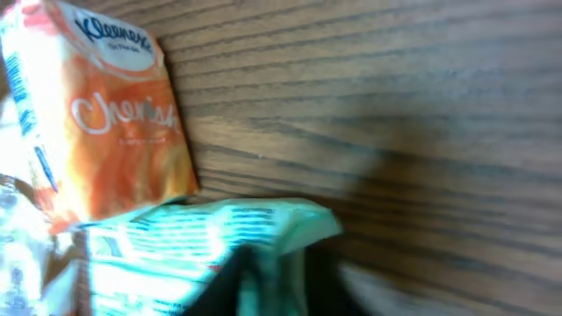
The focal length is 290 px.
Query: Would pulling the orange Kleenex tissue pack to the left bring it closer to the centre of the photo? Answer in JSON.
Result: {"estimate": "no"}
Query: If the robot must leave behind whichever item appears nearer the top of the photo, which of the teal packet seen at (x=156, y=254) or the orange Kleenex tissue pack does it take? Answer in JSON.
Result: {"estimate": "the teal packet"}
